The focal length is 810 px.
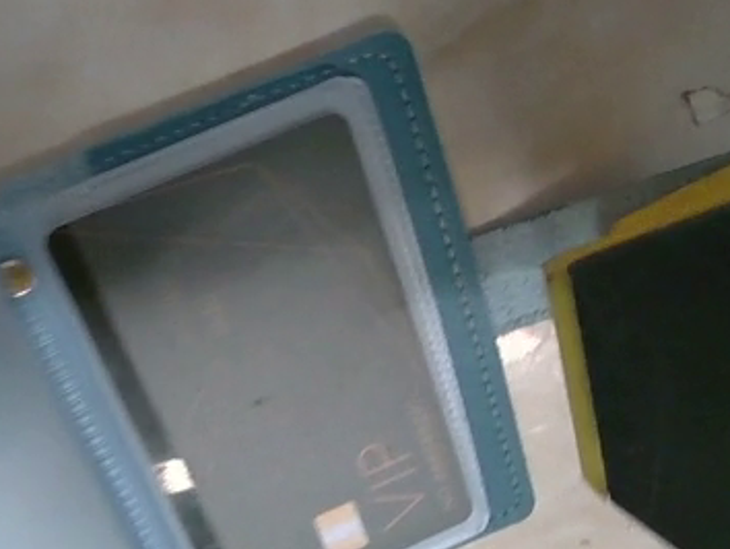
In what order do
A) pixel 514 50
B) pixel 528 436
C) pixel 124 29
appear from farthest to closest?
pixel 528 436, pixel 514 50, pixel 124 29

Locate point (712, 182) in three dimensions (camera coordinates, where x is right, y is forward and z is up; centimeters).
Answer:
(5.7, 14.4, 1.5)

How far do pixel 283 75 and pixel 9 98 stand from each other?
4.6cm

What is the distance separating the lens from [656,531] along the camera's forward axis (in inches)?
4.51

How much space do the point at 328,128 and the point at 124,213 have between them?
3.7 centimetres

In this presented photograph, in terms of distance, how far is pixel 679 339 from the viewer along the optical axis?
0.100m

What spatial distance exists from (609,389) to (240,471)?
2.69 inches

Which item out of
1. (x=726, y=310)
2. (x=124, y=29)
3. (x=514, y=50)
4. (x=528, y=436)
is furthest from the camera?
(x=528, y=436)

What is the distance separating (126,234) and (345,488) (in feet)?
0.210

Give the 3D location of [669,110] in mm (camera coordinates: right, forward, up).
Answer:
(57, 165, 31)

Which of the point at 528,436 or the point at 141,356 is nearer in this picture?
the point at 141,356

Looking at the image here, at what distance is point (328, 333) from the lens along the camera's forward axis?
146 millimetres

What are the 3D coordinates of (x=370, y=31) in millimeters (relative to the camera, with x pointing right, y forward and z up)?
(0, 144, 41)

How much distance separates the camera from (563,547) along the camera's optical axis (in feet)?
0.612

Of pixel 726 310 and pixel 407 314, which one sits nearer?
pixel 726 310

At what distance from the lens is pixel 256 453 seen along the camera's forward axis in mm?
147

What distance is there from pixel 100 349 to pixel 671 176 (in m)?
0.114

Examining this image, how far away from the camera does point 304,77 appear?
14.0cm

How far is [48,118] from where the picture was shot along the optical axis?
0.430 feet

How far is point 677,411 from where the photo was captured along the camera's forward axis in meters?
0.104

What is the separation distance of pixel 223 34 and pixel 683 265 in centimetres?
8.1

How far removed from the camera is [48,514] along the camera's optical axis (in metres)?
0.136

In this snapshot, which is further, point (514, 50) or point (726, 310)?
point (514, 50)
